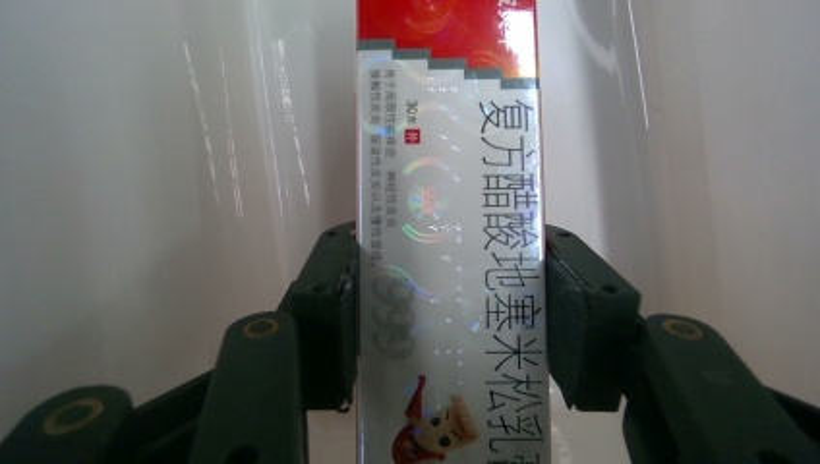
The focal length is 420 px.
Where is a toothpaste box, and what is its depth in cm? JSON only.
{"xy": [453, 401], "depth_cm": 8.3}
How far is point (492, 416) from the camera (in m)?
0.082
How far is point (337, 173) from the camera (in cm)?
17.1
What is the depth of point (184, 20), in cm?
17.1
